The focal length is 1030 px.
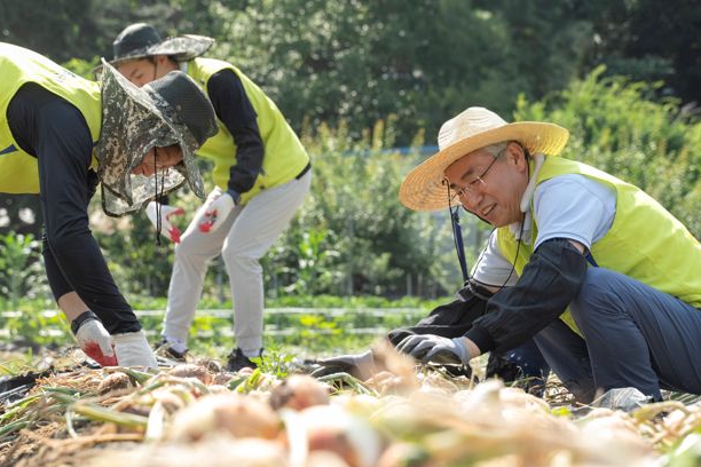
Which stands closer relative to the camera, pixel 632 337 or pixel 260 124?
pixel 632 337

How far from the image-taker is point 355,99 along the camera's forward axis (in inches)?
982

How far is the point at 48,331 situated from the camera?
7.41m

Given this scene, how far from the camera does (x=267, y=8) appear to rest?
82.6 ft

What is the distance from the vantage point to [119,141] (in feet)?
11.0

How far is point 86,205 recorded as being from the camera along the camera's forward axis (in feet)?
11.0

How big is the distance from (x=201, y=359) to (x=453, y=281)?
22.4 feet

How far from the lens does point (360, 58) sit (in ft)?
80.7

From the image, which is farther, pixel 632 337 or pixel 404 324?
pixel 404 324

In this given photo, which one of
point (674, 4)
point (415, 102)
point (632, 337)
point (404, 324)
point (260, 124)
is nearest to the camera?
point (632, 337)

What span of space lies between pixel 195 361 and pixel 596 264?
82.5 inches

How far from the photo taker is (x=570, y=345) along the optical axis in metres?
3.52

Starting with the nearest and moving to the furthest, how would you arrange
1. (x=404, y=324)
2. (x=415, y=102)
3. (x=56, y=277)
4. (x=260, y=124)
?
(x=56, y=277)
(x=260, y=124)
(x=404, y=324)
(x=415, y=102)

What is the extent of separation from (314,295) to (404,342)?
711 centimetres

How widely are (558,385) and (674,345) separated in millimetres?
604

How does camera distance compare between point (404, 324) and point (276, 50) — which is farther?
point (276, 50)

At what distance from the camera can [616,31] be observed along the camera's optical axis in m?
31.5

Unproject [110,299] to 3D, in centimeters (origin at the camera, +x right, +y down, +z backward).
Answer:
(-77, 21, -332)

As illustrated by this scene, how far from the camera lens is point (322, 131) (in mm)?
12715

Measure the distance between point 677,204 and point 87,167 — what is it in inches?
339

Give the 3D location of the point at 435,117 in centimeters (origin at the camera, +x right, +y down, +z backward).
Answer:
(199, -271, -2414)

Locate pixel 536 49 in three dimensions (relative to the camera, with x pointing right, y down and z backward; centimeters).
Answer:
(480, -474, -2672)

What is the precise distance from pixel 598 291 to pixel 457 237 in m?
0.80
